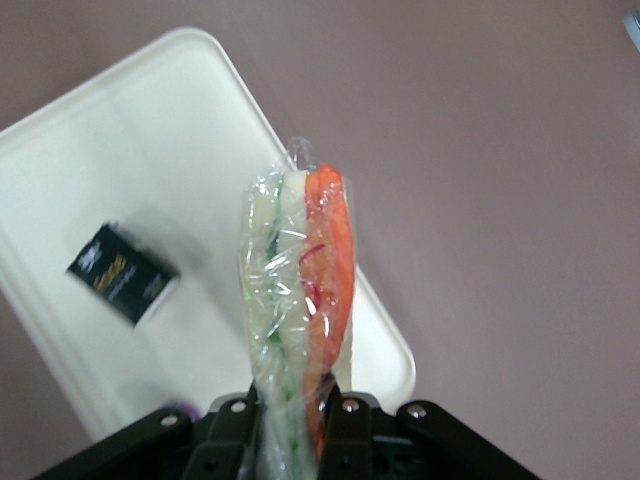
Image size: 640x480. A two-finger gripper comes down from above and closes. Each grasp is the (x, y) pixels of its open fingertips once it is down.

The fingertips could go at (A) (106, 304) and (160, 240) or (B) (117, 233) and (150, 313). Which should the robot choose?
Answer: A

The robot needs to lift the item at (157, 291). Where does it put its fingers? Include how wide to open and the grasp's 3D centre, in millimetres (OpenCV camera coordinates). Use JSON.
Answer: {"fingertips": [[101, 313], [162, 230]], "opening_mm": 87, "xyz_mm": [-165, 27, 329]}

